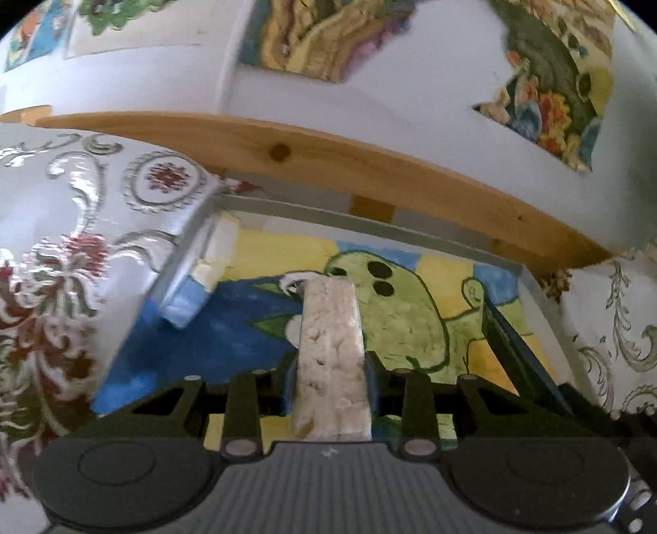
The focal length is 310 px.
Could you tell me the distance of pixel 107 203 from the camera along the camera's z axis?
168 mm

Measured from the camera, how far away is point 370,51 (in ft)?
0.911

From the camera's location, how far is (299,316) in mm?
227

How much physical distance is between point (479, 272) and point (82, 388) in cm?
37.2

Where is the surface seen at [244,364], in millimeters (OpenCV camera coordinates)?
(-56, 52, 187)

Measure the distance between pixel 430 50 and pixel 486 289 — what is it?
295 millimetres

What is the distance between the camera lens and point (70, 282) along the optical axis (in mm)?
137

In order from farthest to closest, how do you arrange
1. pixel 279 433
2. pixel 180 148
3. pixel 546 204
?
pixel 546 204
pixel 180 148
pixel 279 433

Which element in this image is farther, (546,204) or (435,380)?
(546,204)

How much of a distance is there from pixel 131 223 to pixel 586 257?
0.541 m

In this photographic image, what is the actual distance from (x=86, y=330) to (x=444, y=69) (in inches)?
17.03

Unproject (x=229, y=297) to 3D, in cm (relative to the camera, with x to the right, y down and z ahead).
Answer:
(-7.7, 1.0, 22.0)

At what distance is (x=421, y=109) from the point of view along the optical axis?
31.5 cm

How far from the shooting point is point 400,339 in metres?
0.233

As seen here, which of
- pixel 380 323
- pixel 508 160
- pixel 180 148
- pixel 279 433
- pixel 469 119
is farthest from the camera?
pixel 508 160

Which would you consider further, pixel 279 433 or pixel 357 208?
pixel 357 208

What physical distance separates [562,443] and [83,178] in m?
0.282

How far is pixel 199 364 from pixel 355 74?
1.108 feet

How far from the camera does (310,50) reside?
0.904 feet

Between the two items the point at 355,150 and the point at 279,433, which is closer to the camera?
the point at 279,433

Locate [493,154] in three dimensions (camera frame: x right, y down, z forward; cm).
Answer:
(21.7, -17.5, 33.9)

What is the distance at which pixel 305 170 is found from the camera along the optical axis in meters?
0.291

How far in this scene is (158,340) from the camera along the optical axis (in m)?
0.157
